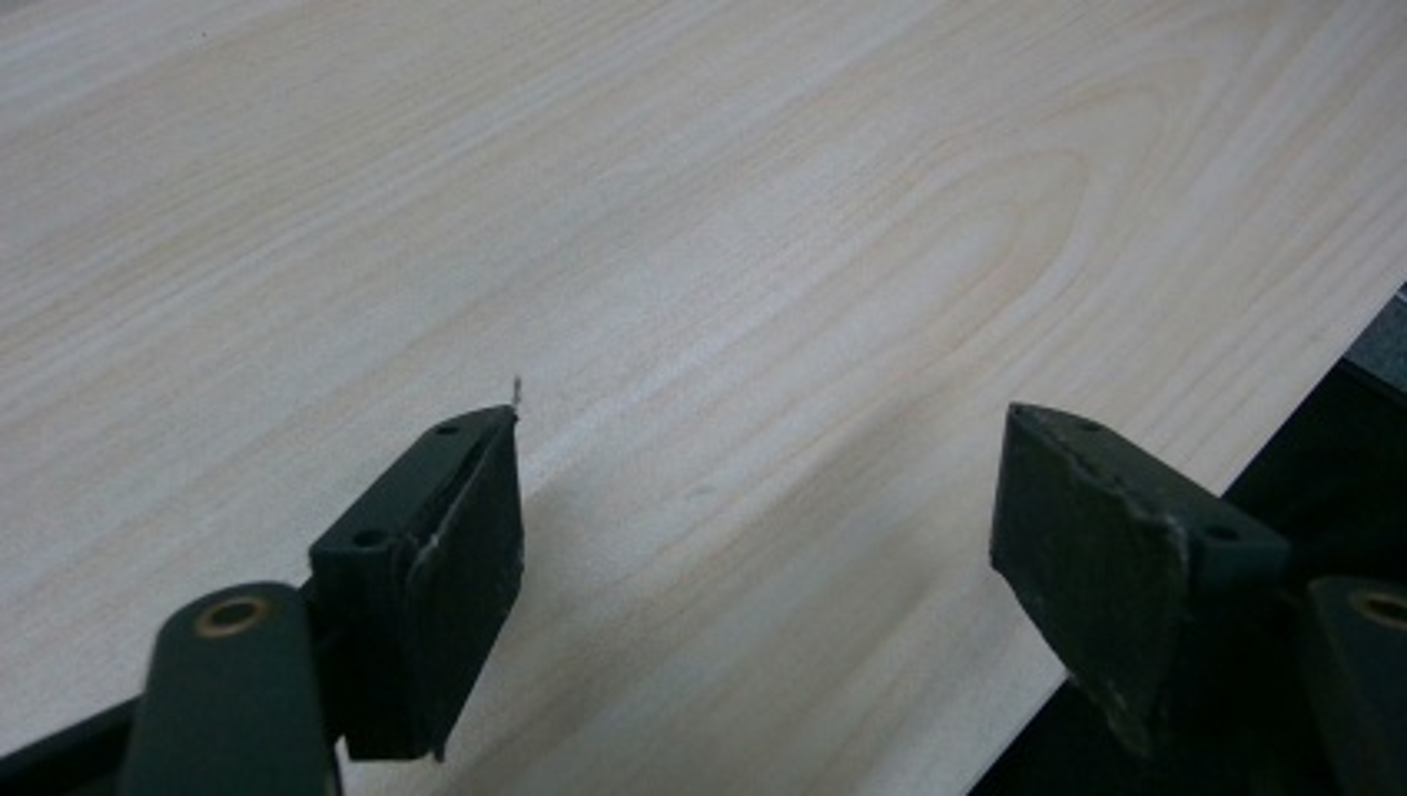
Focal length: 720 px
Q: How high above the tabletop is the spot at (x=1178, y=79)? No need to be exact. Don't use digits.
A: Zero centimetres
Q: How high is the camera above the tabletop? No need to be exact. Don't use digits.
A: Eleven centimetres
